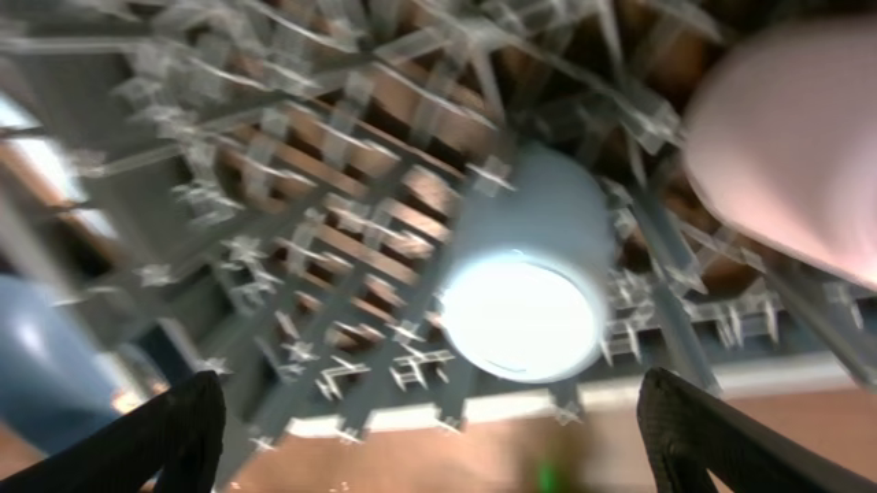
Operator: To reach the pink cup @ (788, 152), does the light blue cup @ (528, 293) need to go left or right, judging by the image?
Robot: right
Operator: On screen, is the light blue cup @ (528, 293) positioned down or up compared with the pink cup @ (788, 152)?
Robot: down
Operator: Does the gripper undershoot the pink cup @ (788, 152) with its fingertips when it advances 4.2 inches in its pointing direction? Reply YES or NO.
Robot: NO
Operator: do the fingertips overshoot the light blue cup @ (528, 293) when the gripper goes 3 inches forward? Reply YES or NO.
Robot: YES
